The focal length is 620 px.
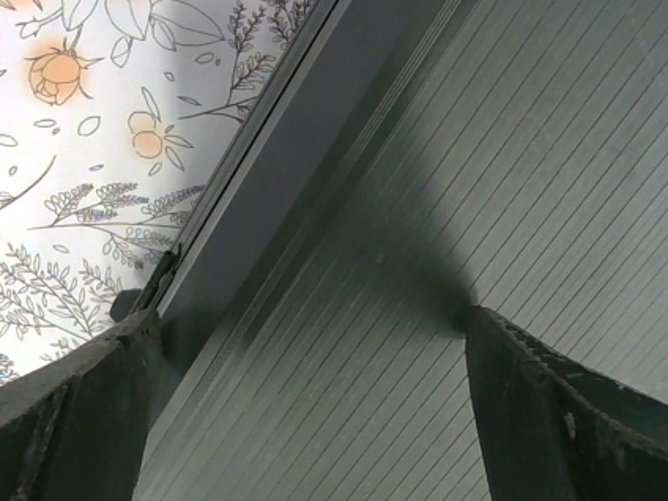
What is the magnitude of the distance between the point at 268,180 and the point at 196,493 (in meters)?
0.09

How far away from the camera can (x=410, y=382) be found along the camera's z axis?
0.16 m

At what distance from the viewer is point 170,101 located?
219 millimetres

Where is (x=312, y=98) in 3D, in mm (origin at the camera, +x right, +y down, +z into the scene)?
(-5, -32, 130)

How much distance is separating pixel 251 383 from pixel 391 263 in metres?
0.04

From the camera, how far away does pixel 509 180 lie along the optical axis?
0.14 meters

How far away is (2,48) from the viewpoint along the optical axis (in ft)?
0.68

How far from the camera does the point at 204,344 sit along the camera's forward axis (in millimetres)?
143

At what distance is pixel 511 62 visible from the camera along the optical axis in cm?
12.9

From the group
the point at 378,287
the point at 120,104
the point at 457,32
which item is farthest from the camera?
the point at 120,104

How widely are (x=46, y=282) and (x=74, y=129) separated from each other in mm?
63

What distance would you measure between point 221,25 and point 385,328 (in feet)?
0.41

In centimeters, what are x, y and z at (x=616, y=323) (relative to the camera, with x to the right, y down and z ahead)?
(7.2, 1.9, 15.7)

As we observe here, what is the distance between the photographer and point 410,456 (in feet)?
0.54

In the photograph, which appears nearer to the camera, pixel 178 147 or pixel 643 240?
pixel 643 240

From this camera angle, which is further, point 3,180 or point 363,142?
point 3,180

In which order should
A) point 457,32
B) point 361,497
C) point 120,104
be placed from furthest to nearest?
point 120,104 > point 361,497 > point 457,32

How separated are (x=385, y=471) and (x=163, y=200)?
12.9cm

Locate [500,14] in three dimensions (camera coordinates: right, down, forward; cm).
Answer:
(3.4, -4.8, 12.5)

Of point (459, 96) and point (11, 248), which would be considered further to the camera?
point (11, 248)

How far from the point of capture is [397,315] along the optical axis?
149 millimetres

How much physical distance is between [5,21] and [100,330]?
0.12 metres

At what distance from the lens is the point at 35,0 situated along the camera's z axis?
20.1cm
